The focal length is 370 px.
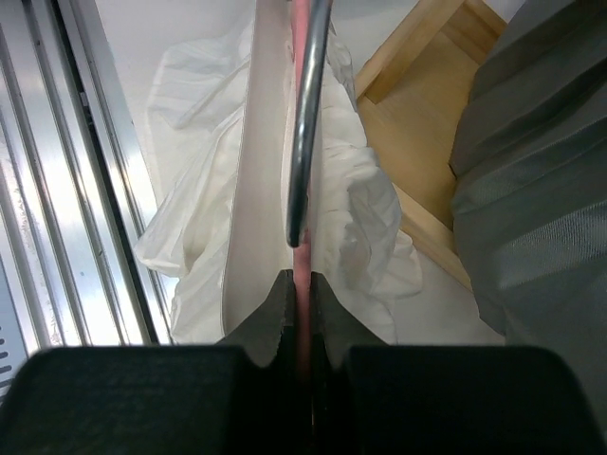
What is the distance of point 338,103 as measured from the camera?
16.1cm

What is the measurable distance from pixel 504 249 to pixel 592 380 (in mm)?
81

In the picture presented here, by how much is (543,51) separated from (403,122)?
5.33 inches

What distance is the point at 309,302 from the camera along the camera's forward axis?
0.109m

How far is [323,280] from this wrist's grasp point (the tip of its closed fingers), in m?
0.020

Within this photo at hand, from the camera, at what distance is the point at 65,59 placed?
0.344 metres

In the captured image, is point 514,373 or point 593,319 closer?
point 514,373

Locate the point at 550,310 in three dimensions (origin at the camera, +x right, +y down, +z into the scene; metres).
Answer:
(0.118, 0.038, 0.178)

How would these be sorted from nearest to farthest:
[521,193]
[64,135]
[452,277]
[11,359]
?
[521,193]
[11,359]
[64,135]
[452,277]

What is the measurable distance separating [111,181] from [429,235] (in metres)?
0.294

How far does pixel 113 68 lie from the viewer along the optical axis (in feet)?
1.146

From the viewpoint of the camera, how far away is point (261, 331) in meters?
0.087

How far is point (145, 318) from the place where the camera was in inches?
13.09

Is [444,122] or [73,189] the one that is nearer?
[73,189]

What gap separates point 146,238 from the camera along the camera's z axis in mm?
293

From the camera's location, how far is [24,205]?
1.048 ft

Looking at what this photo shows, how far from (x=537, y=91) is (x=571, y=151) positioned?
87 mm

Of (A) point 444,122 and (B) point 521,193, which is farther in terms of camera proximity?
(A) point 444,122

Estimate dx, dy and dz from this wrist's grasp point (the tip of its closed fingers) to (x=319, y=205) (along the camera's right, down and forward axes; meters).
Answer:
(0.007, -0.030, 0.002)

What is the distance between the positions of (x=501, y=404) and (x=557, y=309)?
17.8cm

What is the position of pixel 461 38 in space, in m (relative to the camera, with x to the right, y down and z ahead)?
(0.170, -0.214, 0.407)

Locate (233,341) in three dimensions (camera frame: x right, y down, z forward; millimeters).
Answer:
(-16, 24, 80)

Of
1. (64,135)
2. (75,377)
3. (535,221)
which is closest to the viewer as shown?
(75,377)

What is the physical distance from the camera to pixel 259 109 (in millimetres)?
158

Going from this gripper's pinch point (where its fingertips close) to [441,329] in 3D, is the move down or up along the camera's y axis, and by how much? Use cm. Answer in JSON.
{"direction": "down", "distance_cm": 8.2}

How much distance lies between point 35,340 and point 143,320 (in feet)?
0.281

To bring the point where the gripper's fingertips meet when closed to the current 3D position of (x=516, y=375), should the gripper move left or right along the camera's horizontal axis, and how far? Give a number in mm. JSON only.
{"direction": "right", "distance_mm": 20}
